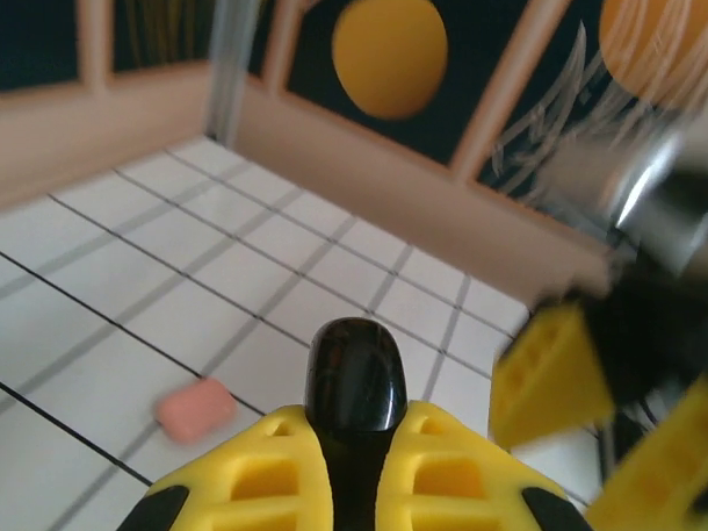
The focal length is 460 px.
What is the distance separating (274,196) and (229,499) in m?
0.668

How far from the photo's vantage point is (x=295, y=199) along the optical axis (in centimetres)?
72.0

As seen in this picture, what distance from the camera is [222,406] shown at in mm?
389

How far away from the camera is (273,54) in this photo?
2.451 ft

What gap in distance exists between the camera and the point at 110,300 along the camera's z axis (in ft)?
1.493

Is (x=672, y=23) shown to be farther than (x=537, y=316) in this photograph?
Yes

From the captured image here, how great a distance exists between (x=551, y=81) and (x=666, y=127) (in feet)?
1.860

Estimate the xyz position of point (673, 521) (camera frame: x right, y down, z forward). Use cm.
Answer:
(8.7, 7.0, 12.5)

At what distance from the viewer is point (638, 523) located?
13.1 centimetres

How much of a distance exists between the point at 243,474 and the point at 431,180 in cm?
71.2

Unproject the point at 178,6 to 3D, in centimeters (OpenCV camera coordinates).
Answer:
(-24.5, -36.0, 63.0)

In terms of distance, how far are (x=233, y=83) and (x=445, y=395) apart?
2.017 ft

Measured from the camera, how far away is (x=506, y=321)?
651 mm

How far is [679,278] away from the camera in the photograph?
0.167 meters

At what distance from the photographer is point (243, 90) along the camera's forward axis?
796mm

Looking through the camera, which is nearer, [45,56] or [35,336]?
[35,336]

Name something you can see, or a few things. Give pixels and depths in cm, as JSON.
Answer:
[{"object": "charging case", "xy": [354, 368], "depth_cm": 8.9}]
